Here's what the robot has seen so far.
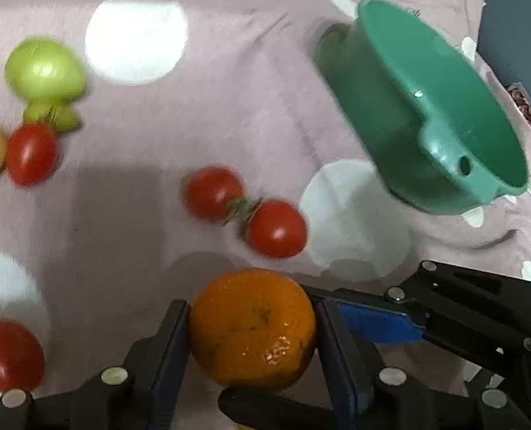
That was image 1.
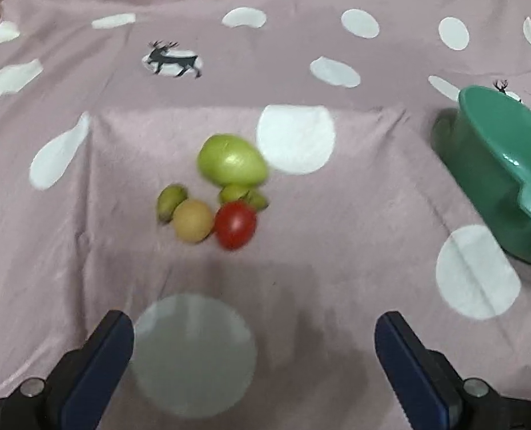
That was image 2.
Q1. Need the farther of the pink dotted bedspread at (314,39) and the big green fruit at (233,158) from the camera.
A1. the pink dotted bedspread

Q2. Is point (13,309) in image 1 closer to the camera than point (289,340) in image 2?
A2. yes

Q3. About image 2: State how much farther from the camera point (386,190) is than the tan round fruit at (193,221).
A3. 64 mm

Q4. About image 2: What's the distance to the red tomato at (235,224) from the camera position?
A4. 206 mm

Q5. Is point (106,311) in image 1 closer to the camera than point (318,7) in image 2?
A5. yes

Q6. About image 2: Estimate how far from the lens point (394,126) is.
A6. 300 mm

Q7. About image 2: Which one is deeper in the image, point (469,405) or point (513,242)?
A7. point (513,242)

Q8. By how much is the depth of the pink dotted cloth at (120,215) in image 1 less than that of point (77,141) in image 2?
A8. 62 mm

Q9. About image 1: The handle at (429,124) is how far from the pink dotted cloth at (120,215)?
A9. 172 mm

